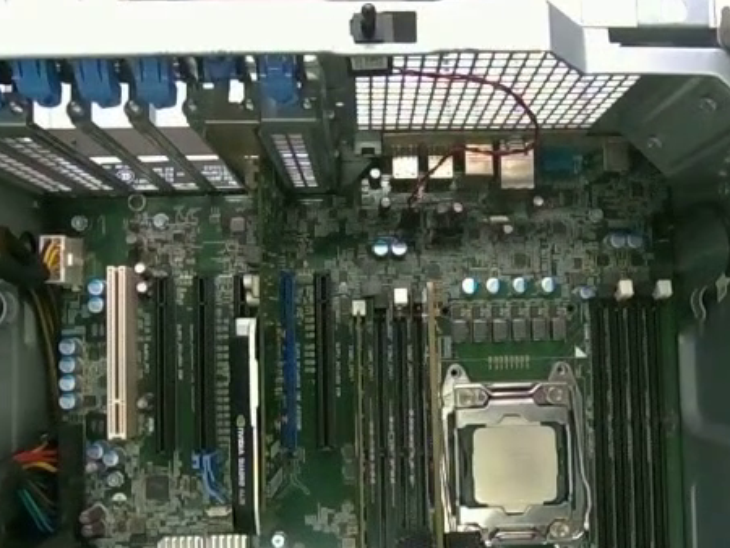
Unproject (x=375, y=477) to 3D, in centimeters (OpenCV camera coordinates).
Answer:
(0.5, 10.5, 32.4)

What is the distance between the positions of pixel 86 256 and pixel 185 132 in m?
0.124

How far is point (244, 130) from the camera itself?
0.242 m

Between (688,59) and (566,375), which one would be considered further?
(566,375)

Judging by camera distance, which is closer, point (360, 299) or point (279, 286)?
point (279, 286)

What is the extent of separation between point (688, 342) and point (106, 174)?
0.988ft

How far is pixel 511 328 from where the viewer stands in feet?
1.082

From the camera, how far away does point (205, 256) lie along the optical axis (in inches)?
13.35

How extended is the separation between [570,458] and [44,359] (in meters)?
0.271

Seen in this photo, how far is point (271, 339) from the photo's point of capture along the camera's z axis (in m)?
0.281

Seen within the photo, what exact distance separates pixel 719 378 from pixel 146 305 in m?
0.288

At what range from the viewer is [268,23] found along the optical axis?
0.635 ft

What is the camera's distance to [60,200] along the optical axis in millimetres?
340

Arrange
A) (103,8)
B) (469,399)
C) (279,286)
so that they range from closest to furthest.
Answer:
(103,8)
(279,286)
(469,399)

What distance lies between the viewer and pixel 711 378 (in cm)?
30.6

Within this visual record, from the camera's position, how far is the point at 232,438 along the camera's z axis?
260 mm

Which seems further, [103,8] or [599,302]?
[599,302]

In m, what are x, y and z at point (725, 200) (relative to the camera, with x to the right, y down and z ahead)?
(0.165, -0.034, 0.286)

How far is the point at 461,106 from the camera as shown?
27.5 cm

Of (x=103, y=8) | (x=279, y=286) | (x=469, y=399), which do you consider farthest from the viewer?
(x=469, y=399)

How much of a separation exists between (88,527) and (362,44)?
0.865ft

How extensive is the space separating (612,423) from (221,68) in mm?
253

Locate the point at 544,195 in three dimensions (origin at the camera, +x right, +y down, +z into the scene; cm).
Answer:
(9.6, -4.2, 34.0)
